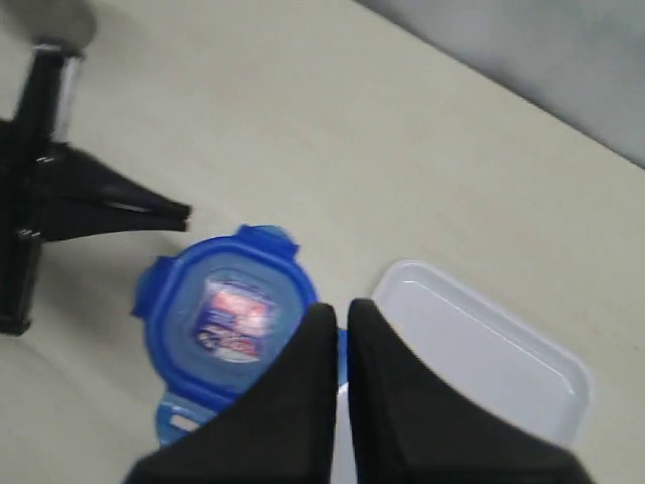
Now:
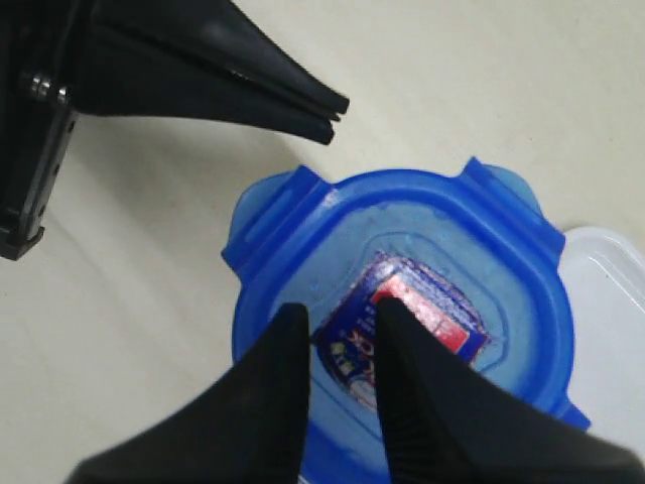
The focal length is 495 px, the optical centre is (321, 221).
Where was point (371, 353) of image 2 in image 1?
[221, 332]
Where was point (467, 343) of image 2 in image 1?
[266, 310]
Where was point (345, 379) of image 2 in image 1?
[210, 350]
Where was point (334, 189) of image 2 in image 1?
[178, 259]
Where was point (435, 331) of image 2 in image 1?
[247, 309]
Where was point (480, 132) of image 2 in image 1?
[311, 223]
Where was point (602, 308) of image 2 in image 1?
[431, 309]
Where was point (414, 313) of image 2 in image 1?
[235, 304]
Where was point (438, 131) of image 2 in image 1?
[284, 231]
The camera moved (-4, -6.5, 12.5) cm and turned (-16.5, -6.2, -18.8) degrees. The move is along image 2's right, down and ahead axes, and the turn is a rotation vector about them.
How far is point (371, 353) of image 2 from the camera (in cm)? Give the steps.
Match in image 1: (221, 332)
Lens distortion: small
With the camera's turn undone = (221, 332) rotated by (16.5, 6.2, 18.8) degrees = (270, 161)
Parallax in y = 161 - 353 = -192 px
Pixels from centre = 161 - 221 = -60 px
Depth = (focal length * move down - pixels from centre * move ahead) / parallax = (495 * (-6.5) - (-60) * 12.5) / (-192) = (-3217.5 - (-750)) / (-192) = -2467.5 / (-192) = 12.9 cm
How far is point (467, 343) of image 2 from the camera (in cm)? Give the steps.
Match in image 1: (266, 310)
Lens distortion: small
With the camera's turn undone = (266, 310) rotated by (16.5, 6.2, 18.8) degrees = (317, 155)
Parallax in y = 155 - 343 = -188 px
Pixels from centre = 155 - 221 = -66 px
Depth = (focal length * move down - pixels from centre * move ahead) / parallax = (495 * (-6.5) - (-66) * 12.5) / (-188) = (-3217.5 - (-825)) / (-188) = -2392.5 / (-188) = 12.7 cm
